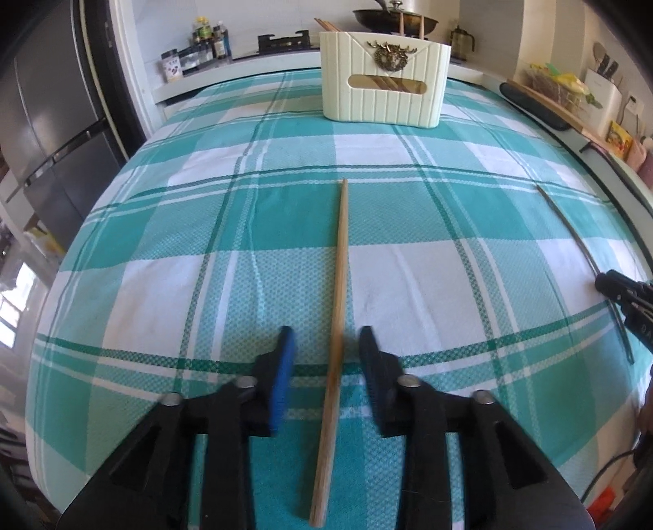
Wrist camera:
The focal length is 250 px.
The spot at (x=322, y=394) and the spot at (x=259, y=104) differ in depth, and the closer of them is the spot at (x=322, y=394).
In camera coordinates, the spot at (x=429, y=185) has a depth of 7.9 inches.
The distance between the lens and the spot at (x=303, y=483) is 3.3 inches.
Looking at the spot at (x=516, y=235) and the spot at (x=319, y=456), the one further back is the spot at (x=516, y=235).
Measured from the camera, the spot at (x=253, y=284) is 5.9 inches away.
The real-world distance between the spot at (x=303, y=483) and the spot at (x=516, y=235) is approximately 9.0 inches.
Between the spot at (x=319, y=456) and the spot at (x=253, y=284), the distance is 4.1 inches.
